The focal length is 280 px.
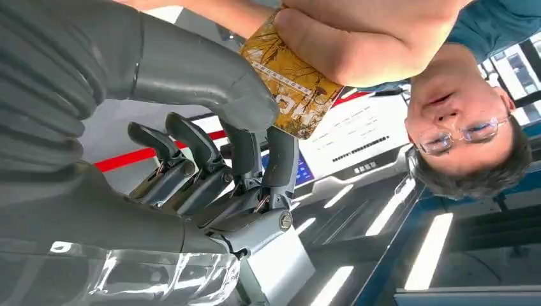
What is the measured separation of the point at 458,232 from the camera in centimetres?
306.4

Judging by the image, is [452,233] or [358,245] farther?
[358,245]

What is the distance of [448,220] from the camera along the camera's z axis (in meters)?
3.002

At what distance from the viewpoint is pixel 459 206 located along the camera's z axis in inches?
137.06

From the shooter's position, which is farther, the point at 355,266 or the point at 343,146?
the point at 343,146

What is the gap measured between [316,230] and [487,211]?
8.693 feet

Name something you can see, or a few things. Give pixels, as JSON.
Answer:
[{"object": "yellow card", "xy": [290, 77]}]

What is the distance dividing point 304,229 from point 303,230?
0.098ft

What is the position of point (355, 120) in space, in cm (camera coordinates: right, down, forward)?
(198.3, -83.1, 651.7)

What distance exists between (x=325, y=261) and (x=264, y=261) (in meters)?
0.980

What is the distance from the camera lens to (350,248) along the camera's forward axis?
3.776m

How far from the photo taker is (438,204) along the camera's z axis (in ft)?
11.829

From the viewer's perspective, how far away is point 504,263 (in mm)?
2482

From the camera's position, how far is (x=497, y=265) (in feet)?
8.196

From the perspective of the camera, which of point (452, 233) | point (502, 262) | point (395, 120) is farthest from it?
point (395, 120)

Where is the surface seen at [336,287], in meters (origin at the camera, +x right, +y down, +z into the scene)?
(0.714, 1.444, 2.996)

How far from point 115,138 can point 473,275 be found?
381.7 cm

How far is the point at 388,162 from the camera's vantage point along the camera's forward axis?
248.42 inches
